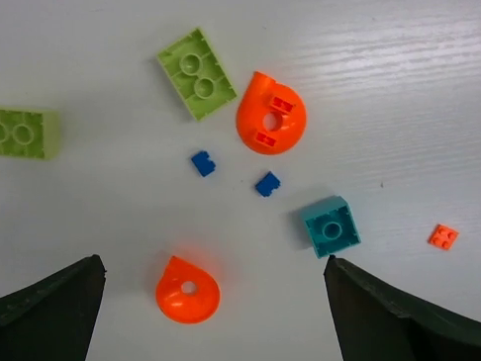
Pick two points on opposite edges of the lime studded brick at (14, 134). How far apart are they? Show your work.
Real span ~ 3.0 cm
Endpoints: (13, 156), (16, 109)
Span in the image = sqrt((16 - 13)**2 + (156 - 109)**2) = 47 px
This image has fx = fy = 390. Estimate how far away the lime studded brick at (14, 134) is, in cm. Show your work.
Depth = focal length * real span / span in the image = 390 * 3.0 / 47 = 24.9 cm
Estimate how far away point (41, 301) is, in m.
0.102
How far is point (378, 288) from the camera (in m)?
0.107
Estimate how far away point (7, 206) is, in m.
0.283
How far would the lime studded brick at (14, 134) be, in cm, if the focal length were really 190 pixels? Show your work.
Depth = focal length * real span / span in the image = 190 * 3.0 / 47 = 12.1 cm
